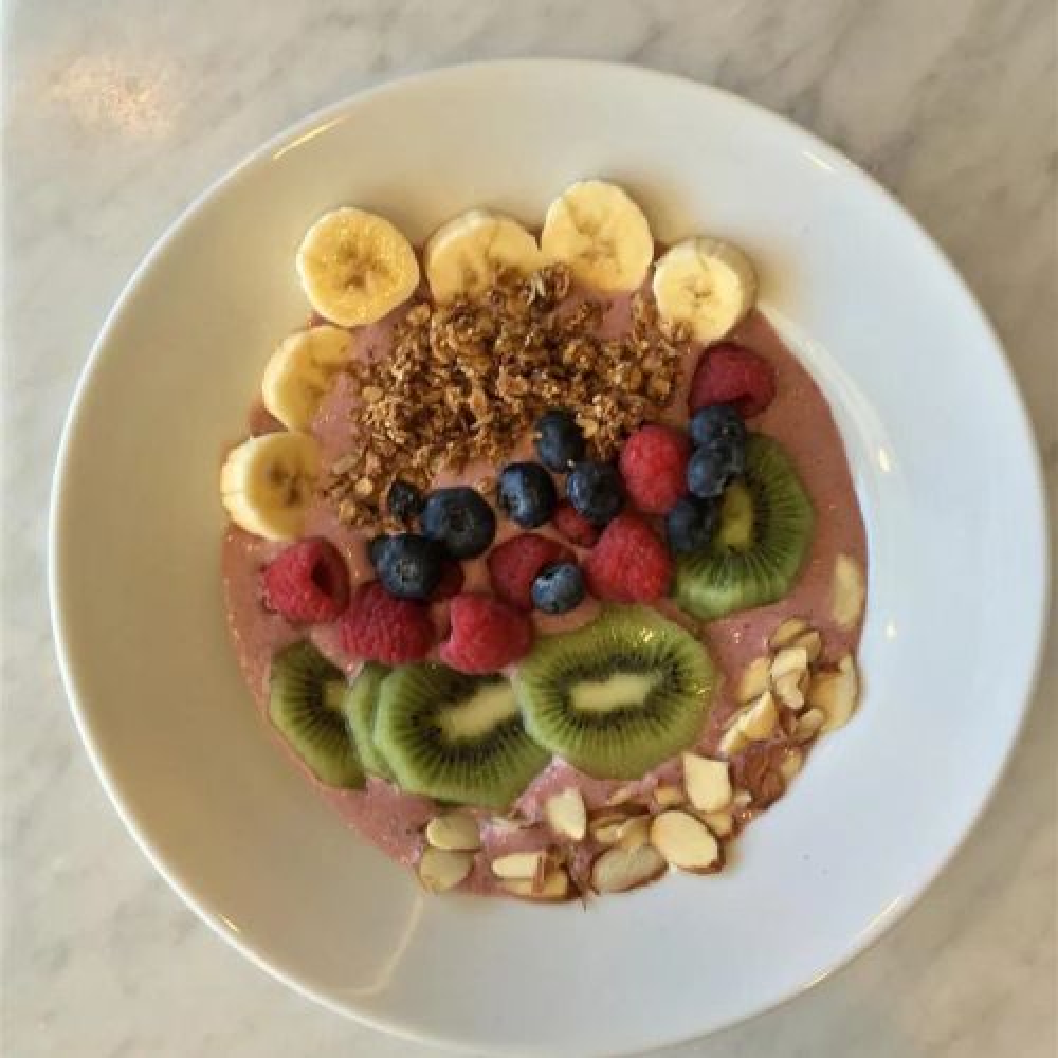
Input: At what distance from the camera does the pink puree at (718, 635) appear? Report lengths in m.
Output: 0.516 m
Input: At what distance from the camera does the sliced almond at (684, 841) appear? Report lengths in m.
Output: 0.508 m
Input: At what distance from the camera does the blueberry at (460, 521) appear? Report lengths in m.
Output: 0.501 m
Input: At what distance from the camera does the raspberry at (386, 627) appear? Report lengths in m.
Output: 0.505 m
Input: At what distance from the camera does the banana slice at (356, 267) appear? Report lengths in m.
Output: 0.492 m
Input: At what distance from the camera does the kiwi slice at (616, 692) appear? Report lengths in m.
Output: 0.518 m
